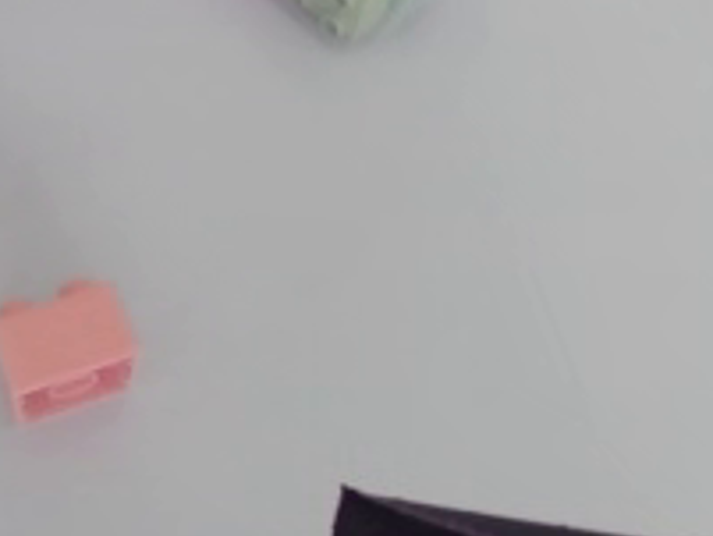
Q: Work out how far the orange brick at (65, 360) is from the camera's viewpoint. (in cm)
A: 17.9 cm
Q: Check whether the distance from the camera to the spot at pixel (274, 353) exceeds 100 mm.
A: yep
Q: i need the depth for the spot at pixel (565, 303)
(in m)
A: 0.265 m
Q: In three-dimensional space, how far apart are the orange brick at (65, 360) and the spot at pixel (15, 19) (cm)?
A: 13.1 cm
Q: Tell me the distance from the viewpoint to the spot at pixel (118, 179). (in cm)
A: 22.9 cm
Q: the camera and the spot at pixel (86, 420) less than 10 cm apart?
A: nope
